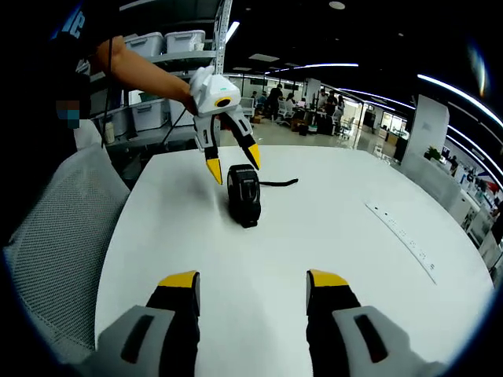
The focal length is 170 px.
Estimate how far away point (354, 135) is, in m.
4.563
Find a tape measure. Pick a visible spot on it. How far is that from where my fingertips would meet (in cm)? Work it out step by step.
Where the fingertips would meet: pixel (258, 270), depth ≈ 12.5 cm
Tape measure: pixel (244, 184), depth ≈ 26.2 cm
Forward = object depth - fingertip depth = 26.2 - 12.5 = 13.7 cm
Right of the fingertips ≈ -2.0 cm
Down from the fingertips ≈ -7.7 cm
Distance = sqrt(forward^2 + right^2 + down^2) = sqrt(13.7^2 + (-2.0)^2 + (-7.7)^2) = 15.8 cm
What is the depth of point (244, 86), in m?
5.279
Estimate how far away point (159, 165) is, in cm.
46.9
